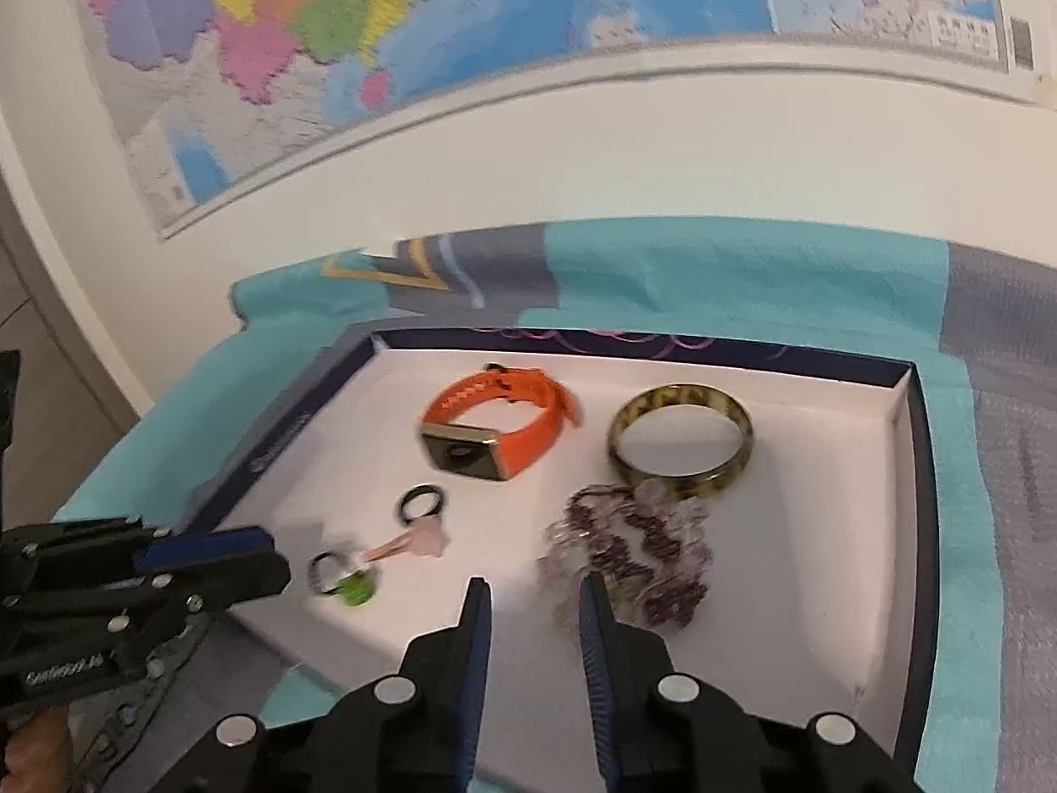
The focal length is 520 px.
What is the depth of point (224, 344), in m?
0.51
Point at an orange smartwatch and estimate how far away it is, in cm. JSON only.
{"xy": [465, 449], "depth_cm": 22.1}
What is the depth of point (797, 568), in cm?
15.9
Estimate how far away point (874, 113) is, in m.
0.18
